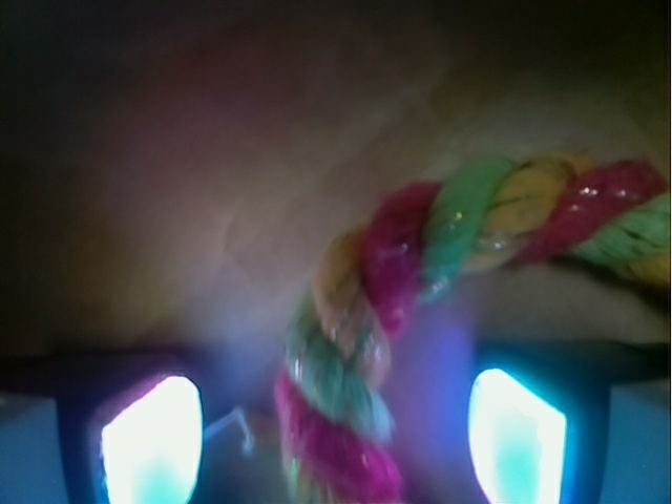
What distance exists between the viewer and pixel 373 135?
7.0 cm
